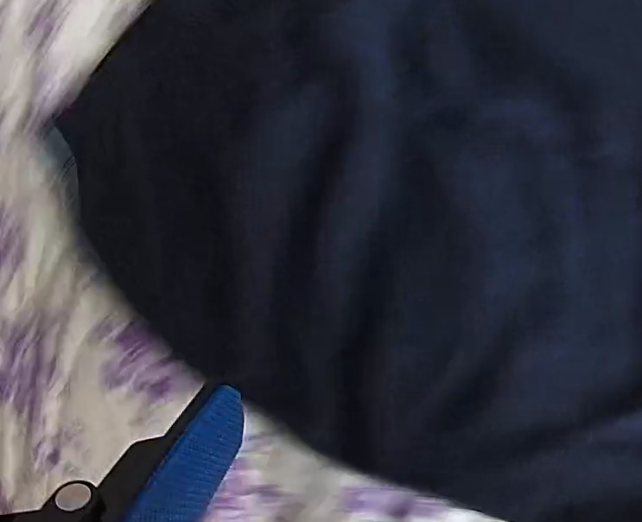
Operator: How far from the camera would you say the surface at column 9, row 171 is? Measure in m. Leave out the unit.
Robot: 0.318
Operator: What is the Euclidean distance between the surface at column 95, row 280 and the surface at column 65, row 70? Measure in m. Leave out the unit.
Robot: 0.159
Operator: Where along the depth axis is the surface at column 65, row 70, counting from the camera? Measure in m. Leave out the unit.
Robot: 0.331
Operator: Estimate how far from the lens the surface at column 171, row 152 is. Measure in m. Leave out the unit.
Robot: 0.288
